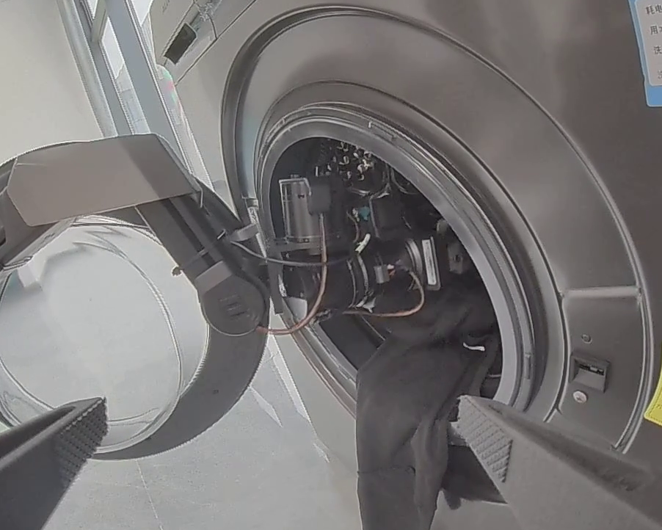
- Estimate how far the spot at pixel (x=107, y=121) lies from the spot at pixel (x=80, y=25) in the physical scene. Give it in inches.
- roughly 38.5 in
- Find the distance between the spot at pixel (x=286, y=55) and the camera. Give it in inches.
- roughly 9.9 in
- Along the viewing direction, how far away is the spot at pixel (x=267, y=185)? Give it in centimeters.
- roughly 38.3 cm
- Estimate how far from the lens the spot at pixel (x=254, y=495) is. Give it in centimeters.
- roughly 68.1 cm
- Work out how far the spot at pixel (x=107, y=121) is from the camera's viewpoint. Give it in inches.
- roughly 115.7 in
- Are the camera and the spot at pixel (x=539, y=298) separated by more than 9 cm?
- yep
